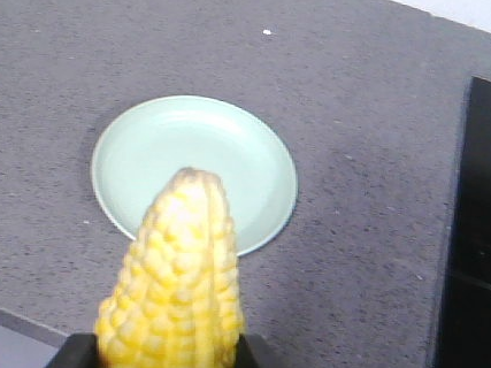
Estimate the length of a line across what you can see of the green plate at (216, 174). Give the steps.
Actual size ≈ 19.2 cm
Edge pixels: (94, 156), (297, 187)
Size in the image = √((297 − 94)² + (187 − 156)²) = 205 px
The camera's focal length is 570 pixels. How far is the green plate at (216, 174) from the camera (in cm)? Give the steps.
Depth = focal length × actual size ÷ size in the image = 570 × 19.2 ÷ 205 = 53.4 cm
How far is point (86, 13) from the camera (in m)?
0.69
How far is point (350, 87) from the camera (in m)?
0.65
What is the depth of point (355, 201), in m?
0.56
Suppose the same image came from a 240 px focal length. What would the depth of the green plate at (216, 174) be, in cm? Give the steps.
Depth = focal length × actual size ÷ size in the image = 240 × 19.2 ÷ 205 = 22.5 cm
